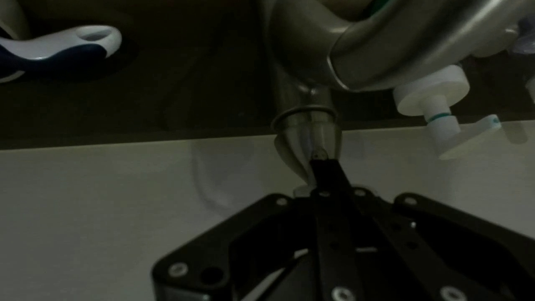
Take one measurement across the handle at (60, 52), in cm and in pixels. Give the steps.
Actual size ≈ 3.1 cm
Edges: (58, 32), (63, 69)
Size in the image = √((63 - 58)² + (69 - 32)²) = 37 px
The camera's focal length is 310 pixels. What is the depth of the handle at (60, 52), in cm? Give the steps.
Distance from the camera = focal length × actual size / size in the image = 310 × 3.1 / 37 = 26.0 cm
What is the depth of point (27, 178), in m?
0.30
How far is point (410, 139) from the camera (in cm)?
34.0
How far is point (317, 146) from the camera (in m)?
0.19
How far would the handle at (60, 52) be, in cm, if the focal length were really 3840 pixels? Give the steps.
Distance from the camera = focal length × actual size / size in the image = 3840 × 3.1 / 37 = 321.7 cm
